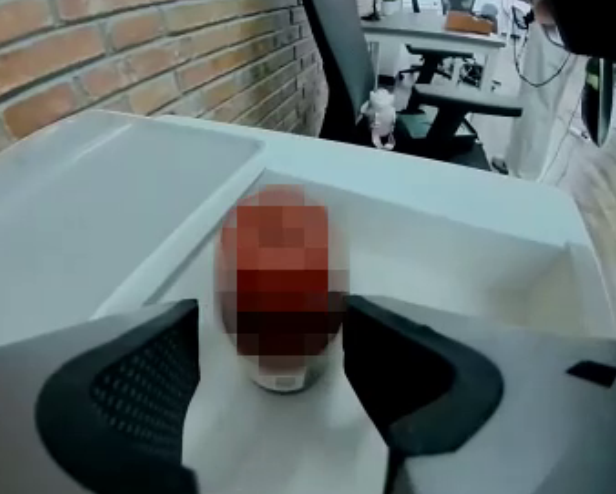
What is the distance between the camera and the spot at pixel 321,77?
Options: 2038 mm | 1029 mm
1029 mm
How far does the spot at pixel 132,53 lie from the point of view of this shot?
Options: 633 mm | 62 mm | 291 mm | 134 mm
291 mm
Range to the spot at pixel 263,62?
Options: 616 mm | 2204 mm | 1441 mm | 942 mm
616 mm
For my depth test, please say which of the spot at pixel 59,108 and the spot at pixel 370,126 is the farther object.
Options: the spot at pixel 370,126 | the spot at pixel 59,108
the spot at pixel 370,126
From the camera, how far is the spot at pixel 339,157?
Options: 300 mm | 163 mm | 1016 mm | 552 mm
300 mm
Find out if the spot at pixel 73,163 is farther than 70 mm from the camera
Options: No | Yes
Yes
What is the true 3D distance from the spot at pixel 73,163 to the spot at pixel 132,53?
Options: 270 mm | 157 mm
270 mm
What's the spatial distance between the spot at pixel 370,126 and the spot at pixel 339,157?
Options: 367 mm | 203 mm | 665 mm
665 mm
